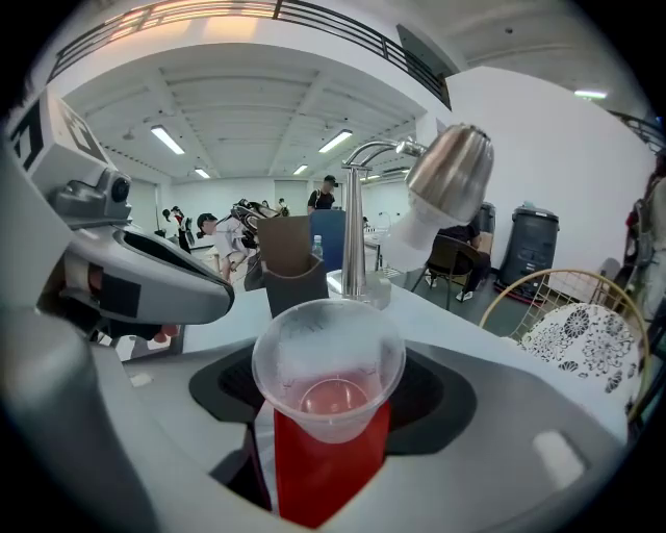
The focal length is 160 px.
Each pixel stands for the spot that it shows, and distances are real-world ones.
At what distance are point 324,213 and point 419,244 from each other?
1.034m

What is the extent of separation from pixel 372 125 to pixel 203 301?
3724 mm

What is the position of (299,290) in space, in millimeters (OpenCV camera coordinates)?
(-41, 37, 195)

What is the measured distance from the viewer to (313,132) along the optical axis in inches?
109.43

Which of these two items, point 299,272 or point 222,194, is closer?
point 299,272

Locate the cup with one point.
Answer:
[328,370]

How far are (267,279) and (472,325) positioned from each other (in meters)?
0.311

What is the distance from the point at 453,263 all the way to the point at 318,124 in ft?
10.616

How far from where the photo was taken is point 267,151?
3.559 metres

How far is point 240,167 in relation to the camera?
439.2cm

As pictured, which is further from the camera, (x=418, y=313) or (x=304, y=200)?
(x=304, y=200)

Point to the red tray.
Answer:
(313,473)

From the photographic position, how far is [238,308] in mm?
263

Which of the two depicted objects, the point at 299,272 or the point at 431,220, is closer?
the point at 431,220

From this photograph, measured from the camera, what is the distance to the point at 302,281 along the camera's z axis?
0.641 feet

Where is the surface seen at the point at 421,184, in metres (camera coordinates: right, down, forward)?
(0.060, -0.051, 0.090)

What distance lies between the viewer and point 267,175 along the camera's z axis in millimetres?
5313

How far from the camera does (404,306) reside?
0.259 meters

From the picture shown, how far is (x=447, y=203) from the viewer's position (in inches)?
3.21
